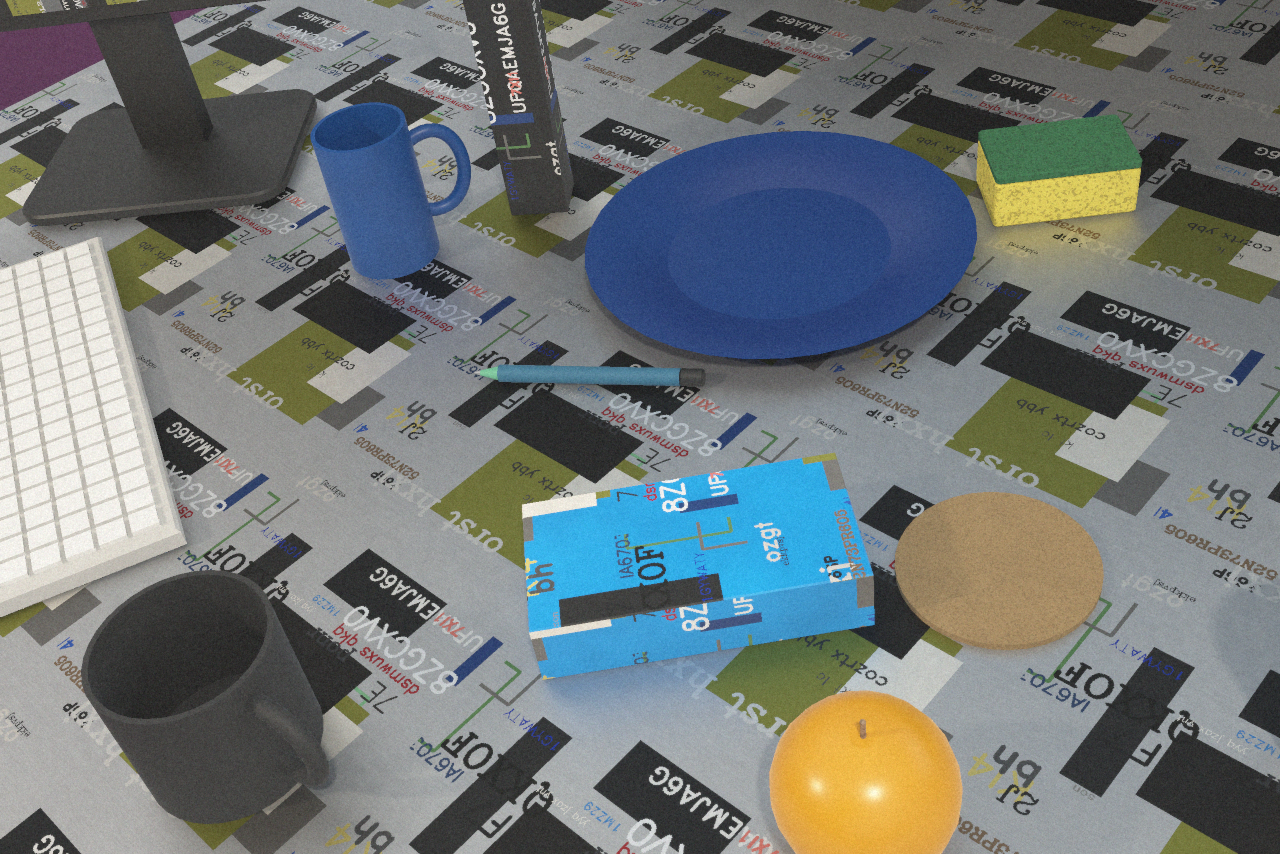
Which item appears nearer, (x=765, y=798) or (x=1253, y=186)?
(x=765, y=798)

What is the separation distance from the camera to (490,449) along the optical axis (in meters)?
0.820

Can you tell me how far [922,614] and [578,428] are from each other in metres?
0.247

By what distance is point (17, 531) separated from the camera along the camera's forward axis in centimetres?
79.5

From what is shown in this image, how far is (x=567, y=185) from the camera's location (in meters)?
1.002

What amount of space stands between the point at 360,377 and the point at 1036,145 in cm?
47.8

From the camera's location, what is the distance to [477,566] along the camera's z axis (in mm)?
751

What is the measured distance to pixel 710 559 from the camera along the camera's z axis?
680 millimetres

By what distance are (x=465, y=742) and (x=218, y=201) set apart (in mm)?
573

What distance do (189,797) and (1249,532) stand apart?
542 mm

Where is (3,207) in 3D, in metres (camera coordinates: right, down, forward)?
(-0.523, -0.180, 1.114)

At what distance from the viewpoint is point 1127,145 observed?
2.952 feet

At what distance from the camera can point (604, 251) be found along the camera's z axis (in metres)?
0.932

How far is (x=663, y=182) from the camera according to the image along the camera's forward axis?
98.8 cm

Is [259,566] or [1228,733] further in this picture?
[259,566]

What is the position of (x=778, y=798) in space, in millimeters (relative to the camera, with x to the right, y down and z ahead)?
(58, 155, 564)

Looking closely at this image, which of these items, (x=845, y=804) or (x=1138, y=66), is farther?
(x=1138, y=66)
